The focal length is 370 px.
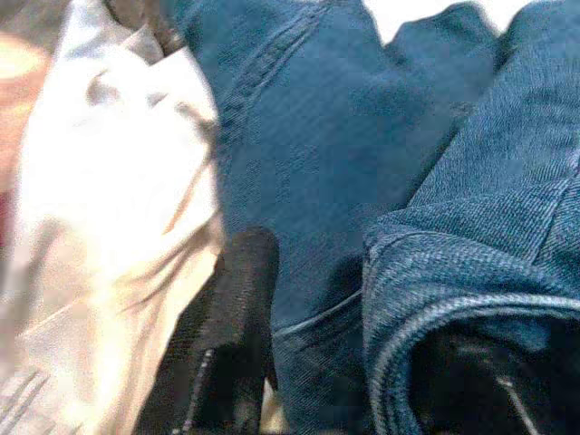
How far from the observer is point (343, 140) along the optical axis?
0.543 ft

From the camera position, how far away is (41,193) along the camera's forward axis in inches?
5.69

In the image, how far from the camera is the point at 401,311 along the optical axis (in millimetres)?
65

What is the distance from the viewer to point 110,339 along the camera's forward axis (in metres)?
0.163

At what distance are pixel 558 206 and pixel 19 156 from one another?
18.3 centimetres

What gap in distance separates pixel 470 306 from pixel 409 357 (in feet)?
0.044

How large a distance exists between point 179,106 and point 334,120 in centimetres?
8.6

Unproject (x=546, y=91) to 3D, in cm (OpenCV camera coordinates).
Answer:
(9.6, -4.9, 14.2)

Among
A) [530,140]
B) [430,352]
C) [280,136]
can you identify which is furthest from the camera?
[280,136]

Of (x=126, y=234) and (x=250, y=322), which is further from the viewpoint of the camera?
(x=126, y=234)

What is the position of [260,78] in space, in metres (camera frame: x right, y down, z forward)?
(-0.017, -0.070, 0.181)

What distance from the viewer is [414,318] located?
0.204 ft

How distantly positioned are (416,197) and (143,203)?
4.60 inches

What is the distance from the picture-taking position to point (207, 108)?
0.190 m

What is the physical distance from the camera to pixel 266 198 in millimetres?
160

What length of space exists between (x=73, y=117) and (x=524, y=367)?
0.181 m

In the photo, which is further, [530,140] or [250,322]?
[530,140]

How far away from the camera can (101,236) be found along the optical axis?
0.158 metres

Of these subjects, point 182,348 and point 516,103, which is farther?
point 516,103

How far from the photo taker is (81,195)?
15.4 cm

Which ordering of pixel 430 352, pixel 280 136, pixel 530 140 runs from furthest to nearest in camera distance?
pixel 280 136
pixel 530 140
pixel 430 352

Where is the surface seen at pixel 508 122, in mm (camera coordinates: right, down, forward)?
(79, -36, 137)

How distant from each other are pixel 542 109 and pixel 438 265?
106mm
